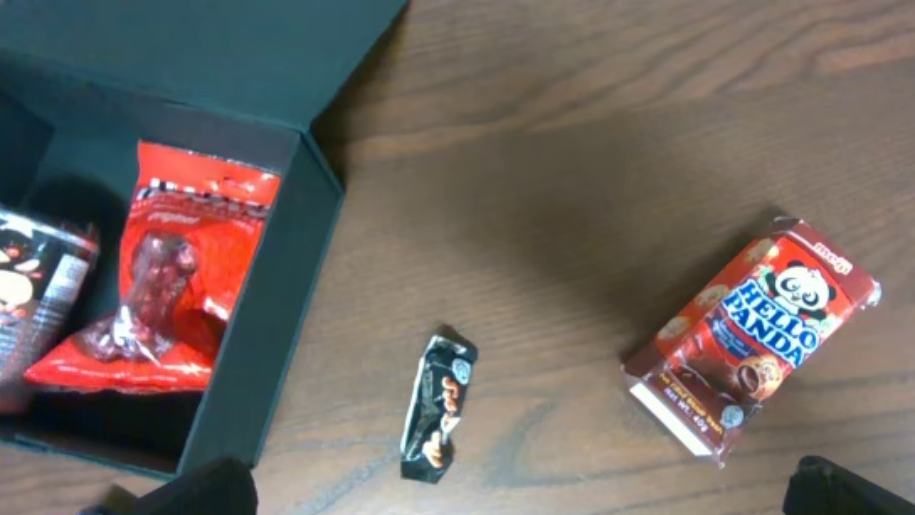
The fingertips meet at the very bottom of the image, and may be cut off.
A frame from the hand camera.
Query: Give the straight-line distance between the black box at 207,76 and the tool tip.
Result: 302 millimetres
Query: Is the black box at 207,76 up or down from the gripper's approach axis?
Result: up
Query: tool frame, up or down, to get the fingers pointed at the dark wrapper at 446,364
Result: down
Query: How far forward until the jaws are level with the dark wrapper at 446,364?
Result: 202 millimetres
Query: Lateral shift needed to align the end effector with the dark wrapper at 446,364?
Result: 43 millimetres left
